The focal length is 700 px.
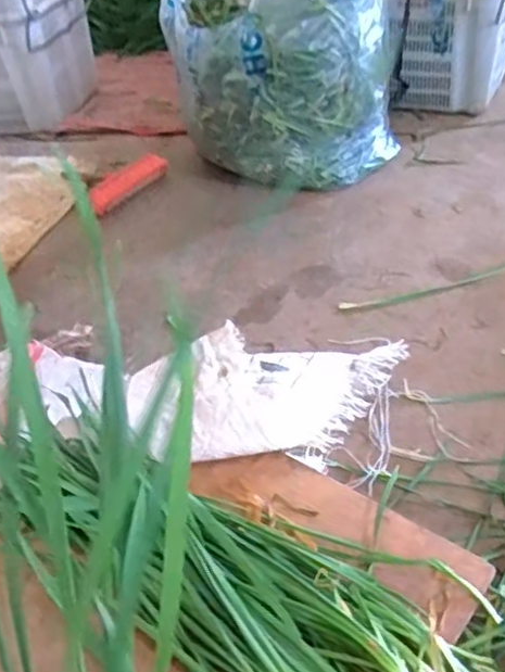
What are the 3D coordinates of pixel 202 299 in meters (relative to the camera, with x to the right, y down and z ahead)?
(-0.103, -0.076, 1.477)

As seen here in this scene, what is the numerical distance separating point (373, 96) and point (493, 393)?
0.910 meters

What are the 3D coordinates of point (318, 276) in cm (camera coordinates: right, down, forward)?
(14.0, -12.5, 148.1)

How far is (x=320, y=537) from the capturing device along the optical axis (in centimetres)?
56.2

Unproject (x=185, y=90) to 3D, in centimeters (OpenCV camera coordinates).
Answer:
(-16.3, -59.9, 176.2)

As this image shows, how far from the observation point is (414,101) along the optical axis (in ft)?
6.867

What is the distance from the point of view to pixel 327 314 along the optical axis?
1391mm

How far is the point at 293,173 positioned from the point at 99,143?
29.47 inches

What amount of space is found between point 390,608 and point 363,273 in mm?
1038

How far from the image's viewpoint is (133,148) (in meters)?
2.164

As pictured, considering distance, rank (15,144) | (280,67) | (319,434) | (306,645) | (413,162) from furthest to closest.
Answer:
(15,144) → (413,162) → (280,67) → (319,434) → (306,645)

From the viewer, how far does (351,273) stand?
1.472 metres

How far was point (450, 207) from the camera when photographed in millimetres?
1651

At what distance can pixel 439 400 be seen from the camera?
45.15 inches

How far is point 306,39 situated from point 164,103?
91.6cm

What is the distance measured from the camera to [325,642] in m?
0.482

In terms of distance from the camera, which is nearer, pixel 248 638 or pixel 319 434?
pixel 248 638

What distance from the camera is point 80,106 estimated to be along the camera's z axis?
249.5cm

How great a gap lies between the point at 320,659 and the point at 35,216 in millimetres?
1619

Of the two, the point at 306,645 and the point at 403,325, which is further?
the point at 403,325

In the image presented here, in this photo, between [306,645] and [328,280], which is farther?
[328,280]

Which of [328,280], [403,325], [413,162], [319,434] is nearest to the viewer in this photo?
[319,434]

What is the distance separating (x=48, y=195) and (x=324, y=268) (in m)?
0.874
